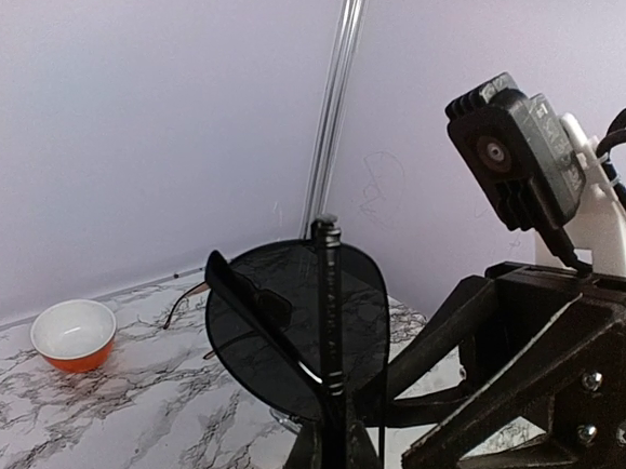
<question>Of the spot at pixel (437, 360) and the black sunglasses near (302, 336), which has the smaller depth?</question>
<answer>the black sunglasses near (302, 336)</answer>
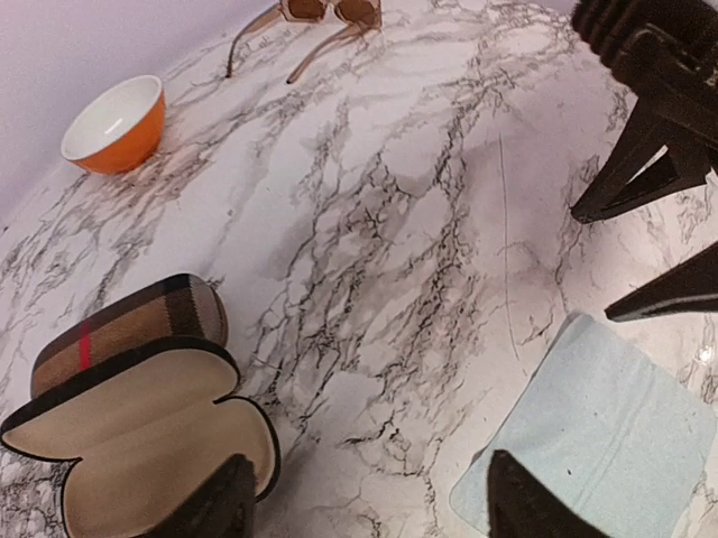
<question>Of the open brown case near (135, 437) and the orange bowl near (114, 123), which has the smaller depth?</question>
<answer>the open brown case</answer>
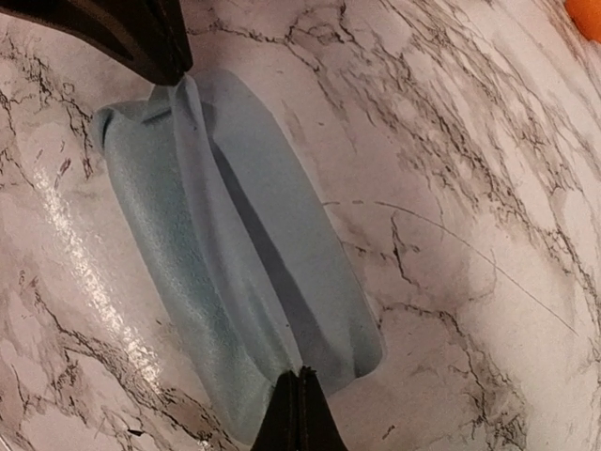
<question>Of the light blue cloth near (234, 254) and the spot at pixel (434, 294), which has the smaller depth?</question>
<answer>the light blue cloth near (234, 254)</answer>
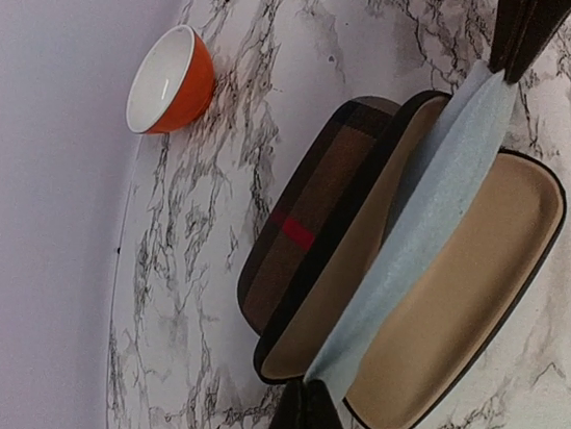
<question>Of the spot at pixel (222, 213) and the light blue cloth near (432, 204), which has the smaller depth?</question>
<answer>the light blue cloth near (432, 204)</answer>
